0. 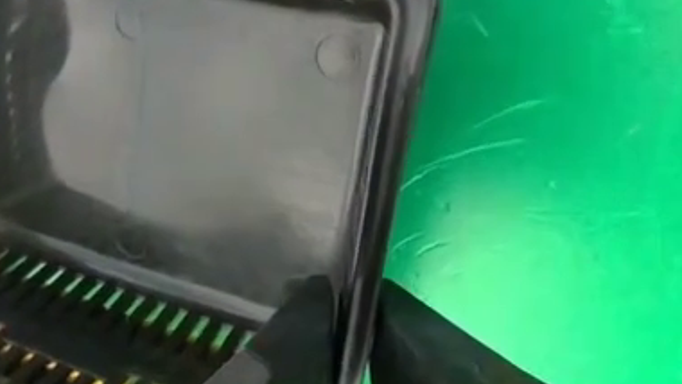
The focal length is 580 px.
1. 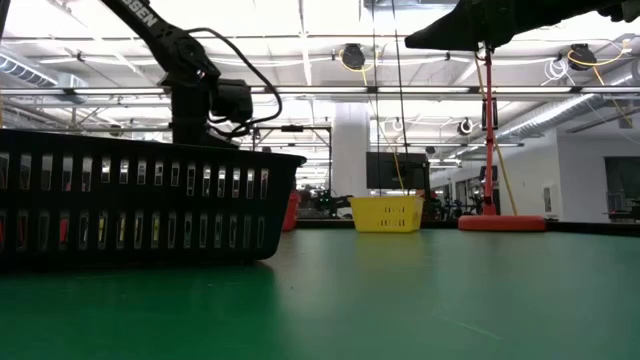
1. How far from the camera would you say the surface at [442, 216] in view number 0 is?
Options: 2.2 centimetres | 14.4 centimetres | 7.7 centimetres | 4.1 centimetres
14.4 centimetres
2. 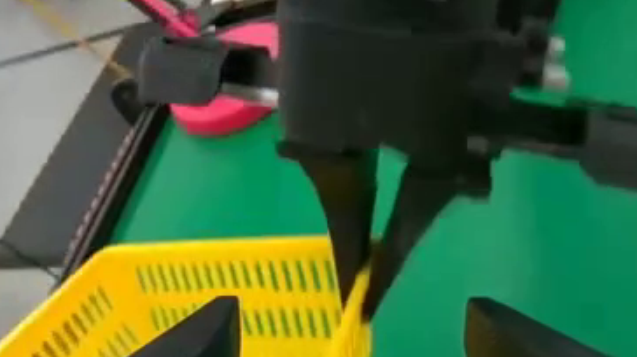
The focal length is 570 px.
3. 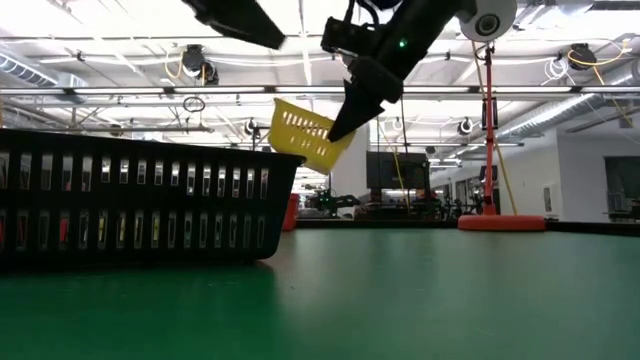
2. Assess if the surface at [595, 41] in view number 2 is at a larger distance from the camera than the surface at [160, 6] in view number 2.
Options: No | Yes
No
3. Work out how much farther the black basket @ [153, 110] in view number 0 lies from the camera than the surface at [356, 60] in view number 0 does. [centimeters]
2.1 centimetres
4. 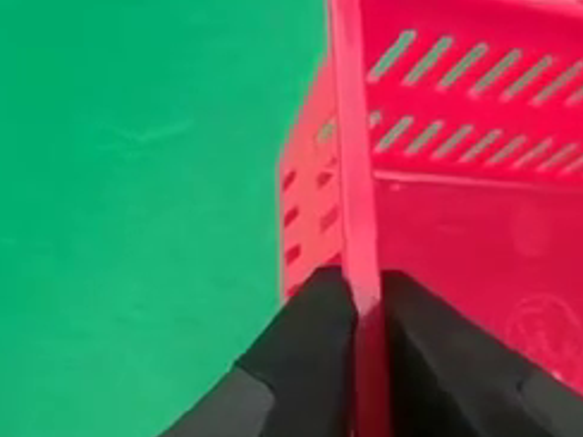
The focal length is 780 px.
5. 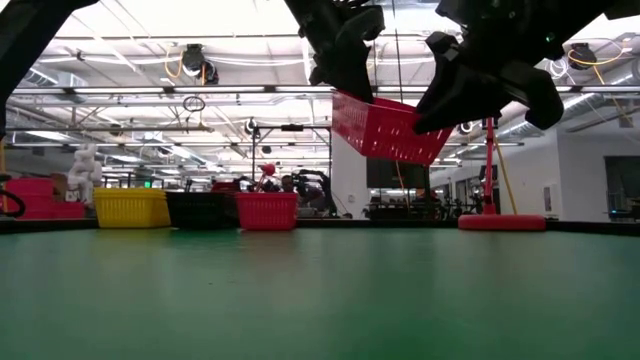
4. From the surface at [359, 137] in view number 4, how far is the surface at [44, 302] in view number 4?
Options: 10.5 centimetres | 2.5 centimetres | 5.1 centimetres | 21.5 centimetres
21.5 centimetres
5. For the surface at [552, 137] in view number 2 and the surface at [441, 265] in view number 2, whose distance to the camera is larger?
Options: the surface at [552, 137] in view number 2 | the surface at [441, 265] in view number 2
the surface at [441, 265] in view number 2
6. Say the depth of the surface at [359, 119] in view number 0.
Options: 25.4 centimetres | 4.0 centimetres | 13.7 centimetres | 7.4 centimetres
13.7 centimetres
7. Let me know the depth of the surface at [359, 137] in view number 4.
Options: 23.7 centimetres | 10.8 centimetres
10.8 centimetres
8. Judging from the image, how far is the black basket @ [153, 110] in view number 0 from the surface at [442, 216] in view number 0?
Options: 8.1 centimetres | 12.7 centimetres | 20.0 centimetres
8.1 centimetres
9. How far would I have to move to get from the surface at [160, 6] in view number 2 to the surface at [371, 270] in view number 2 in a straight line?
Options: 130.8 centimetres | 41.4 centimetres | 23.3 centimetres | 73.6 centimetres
41.4 centimetres
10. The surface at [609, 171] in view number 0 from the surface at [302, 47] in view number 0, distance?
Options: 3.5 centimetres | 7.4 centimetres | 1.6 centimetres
7.4 centimetres
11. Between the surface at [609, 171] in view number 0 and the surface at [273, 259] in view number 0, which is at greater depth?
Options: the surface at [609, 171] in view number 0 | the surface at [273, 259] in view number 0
the surface at [273, 259] in view number 0
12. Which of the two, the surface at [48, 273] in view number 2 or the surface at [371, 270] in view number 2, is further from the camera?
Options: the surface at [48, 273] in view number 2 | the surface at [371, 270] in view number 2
the surface at [48, 273] in view number 2
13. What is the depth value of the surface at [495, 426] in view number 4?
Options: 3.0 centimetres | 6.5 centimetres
6.5 centimetres
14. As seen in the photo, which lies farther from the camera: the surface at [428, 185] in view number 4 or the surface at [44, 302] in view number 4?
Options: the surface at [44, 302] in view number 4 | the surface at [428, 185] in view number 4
the surface at [44, 302] in view number 4
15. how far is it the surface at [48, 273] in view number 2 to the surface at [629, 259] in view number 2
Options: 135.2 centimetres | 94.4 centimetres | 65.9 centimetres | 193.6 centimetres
193.6 centimetres
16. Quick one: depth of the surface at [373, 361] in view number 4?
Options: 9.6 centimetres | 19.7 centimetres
9.6 centimetres
